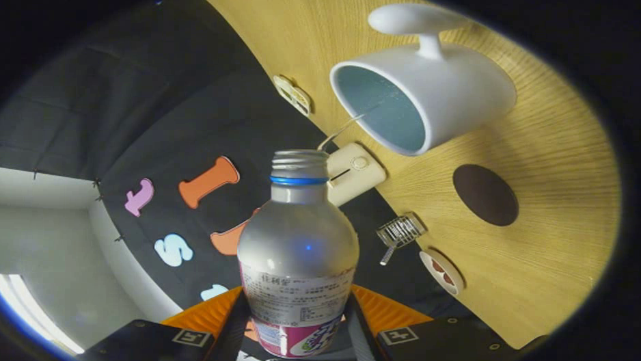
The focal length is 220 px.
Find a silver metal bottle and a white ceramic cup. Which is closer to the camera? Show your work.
Silver metal bottle: at (297, 243), depth ≈ 9.7 cm
White ceramic cup: at (428, 87), depth ≈ 7.6 cm
Comparison: 7.6 < 9.7
Closer: white ceramic cup
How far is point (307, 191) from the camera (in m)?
0.103
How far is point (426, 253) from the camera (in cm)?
52.8
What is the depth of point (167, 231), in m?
0.918
